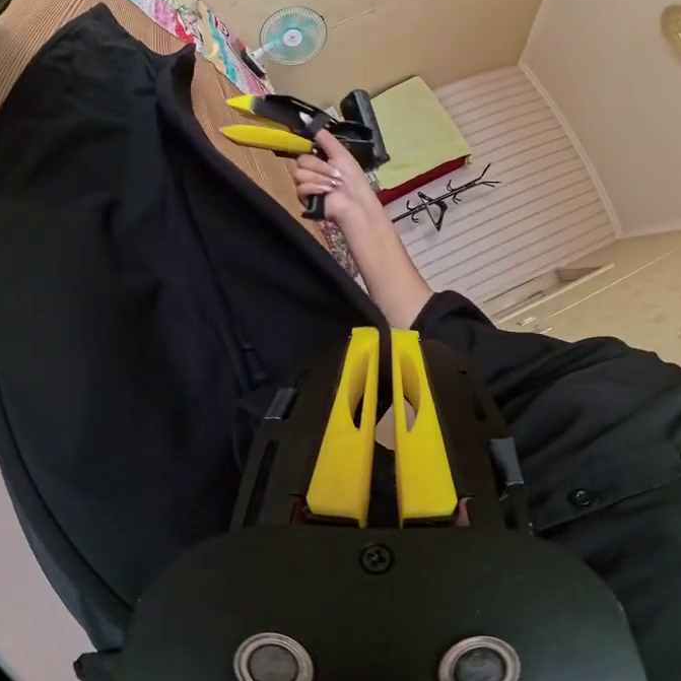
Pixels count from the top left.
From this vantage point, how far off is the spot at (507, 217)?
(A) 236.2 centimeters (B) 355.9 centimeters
A

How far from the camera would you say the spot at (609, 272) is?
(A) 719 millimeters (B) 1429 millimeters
B

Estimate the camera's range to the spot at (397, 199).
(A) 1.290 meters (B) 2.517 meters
B

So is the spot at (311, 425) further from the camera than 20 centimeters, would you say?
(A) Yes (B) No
B

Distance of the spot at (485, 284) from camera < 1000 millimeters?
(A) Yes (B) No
B

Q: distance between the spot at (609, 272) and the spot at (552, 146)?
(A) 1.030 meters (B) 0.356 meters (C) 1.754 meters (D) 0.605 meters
C

